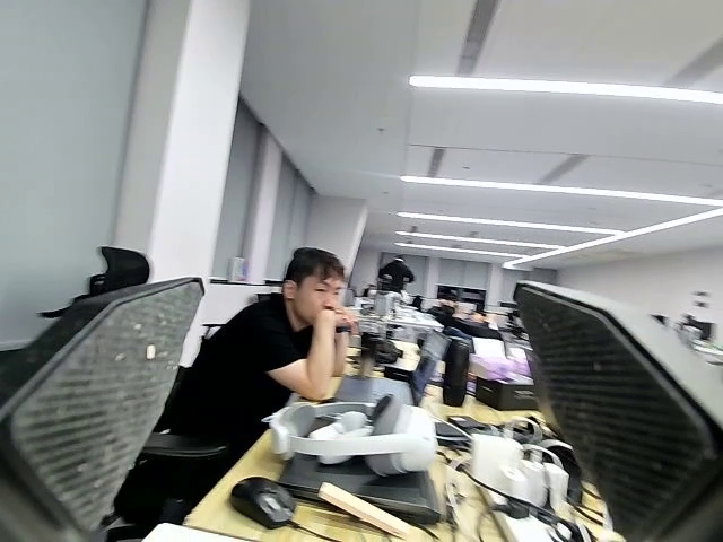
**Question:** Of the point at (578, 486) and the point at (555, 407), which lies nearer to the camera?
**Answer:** The closer one is the point at (555, 407).

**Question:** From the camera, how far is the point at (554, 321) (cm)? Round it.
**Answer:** It's about 7 cm away.

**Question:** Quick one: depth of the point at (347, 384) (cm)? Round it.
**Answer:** Approximately 112 cm.

